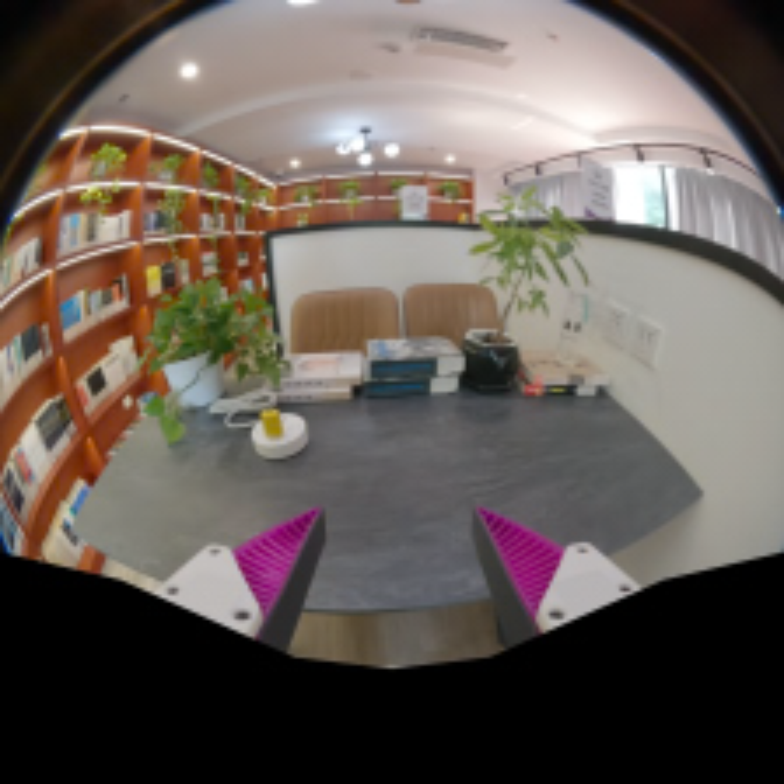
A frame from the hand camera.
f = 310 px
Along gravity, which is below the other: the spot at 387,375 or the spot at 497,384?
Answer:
The spot at 497,384
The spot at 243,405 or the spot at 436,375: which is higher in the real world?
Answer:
The spot at 436,375
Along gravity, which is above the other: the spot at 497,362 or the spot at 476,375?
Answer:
The spot at 497,362
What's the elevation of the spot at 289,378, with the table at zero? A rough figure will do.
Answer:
About 2 in
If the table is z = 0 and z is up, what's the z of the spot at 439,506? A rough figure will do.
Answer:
About 0 in
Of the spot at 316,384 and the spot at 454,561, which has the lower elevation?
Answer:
The spot at 454,561
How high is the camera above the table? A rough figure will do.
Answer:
About 13 in
